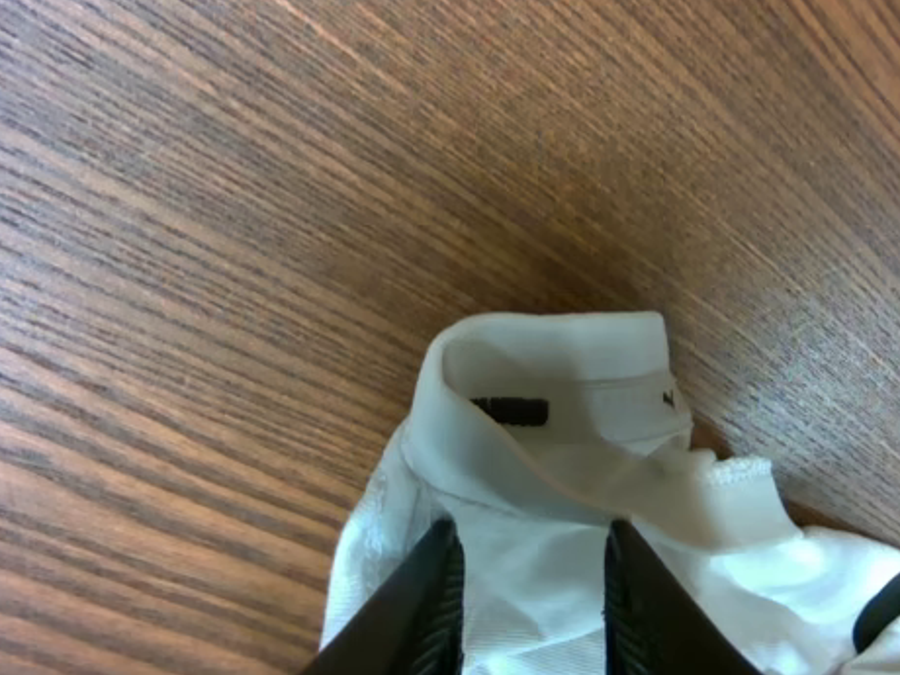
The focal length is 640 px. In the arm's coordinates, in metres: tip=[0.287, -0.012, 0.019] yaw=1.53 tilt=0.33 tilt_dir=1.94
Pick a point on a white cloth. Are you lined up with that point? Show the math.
White cloth: pixel (531, 484)
Going straight down, the gripper lands at: (502, 488)
Gap right in the image ~ 0.006 m
Gap up in the image ~ 0.000 m
Image right, in the arm's axes = (cos(yaw), sin(yaw)) = (cos(1.53), sin(1.53)) = (0.041, 0.999)
Image up, in the arm's axes = (-sin(yaw), cos(yaw)) = (-0.999, 0.041)
Move = gap right * image right + gap up * image up = 0.006 * (0.041, 0.999) + 0.000 * (-0.999, 0.041) = (0.000, 0.006) m
Goal = tip + move = (0.287, -0.012) + (0.000, 0.006) = (0.287, -0.006) m
Length of the move = sqrt(0.000**2 + 0.006**2) = 0.006 m
Lined up (within 0.02 m)? 0.006 < 0.02, so yes
